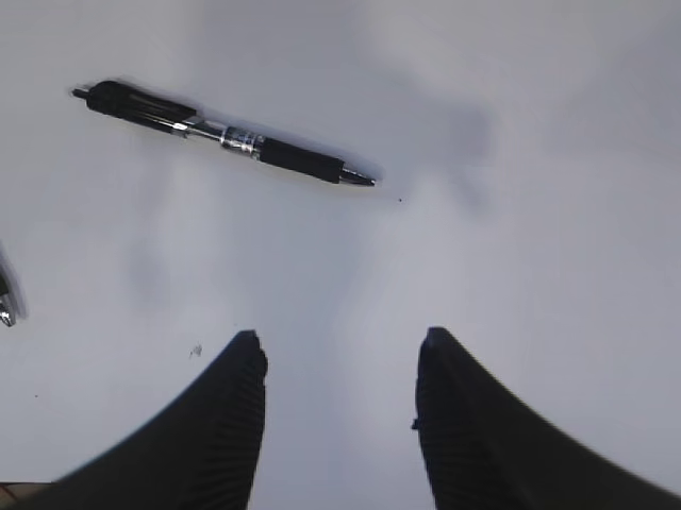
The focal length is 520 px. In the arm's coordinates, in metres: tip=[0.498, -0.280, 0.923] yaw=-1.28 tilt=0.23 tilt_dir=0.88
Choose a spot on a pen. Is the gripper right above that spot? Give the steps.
Pen: at (119, 100)
Going straight down, the gripper lands at: (366, 224)
Error right in the image ≈ -0.116 m
Error up in the image ≈ 0.057 m
Image right, in the arm's axes = (cos(yaw), sin(yaw)) = (cos(-1.28), sin(-1.28)) = (0.287, -0.958)
Image up, in the arm's axes = (-sin(yaw), cos(yaw)) = (0.958, 0.287)
Move = error right × image right + error up × image up = -0.116 × (0.287, -0.958) + 0.057 × (0.958, 0.287) = (0.021, 0.127) m
Goal = tip + move = (0.498, -0.280) + (0.021, 0.127) = (0.519, -0.153) m
Distance to move = √(0.021² + 0.127²) = 0.129 m
Lined up (within 0.02 m)? 0.129 ≥ 0.02, so no
